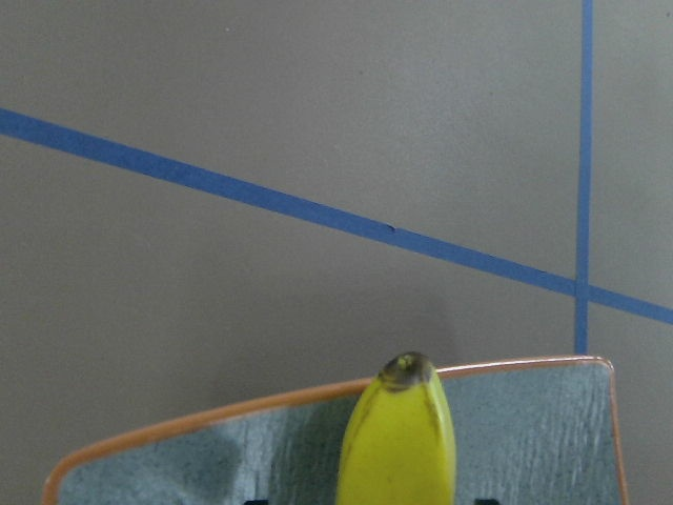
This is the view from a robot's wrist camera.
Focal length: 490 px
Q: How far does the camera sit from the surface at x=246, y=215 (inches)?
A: Depth: 8.7 inches.
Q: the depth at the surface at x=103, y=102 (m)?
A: 0.204 meters from the camera.
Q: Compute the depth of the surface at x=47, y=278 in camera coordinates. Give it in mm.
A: About 184 millimeters from the camera.
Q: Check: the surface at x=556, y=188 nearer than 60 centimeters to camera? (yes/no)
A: yes
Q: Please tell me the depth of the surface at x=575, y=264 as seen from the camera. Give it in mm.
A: 299 millimeters from the camera.
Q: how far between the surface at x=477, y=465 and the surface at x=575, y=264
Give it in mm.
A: approx 160 millimeters
